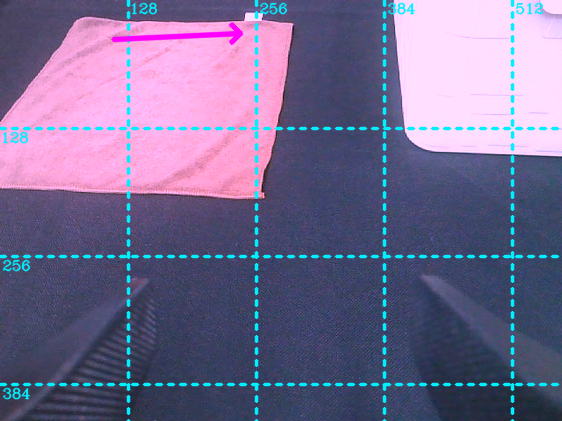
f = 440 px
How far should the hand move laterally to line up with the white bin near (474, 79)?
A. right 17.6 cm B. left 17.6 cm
A
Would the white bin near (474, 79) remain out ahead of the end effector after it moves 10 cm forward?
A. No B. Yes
B
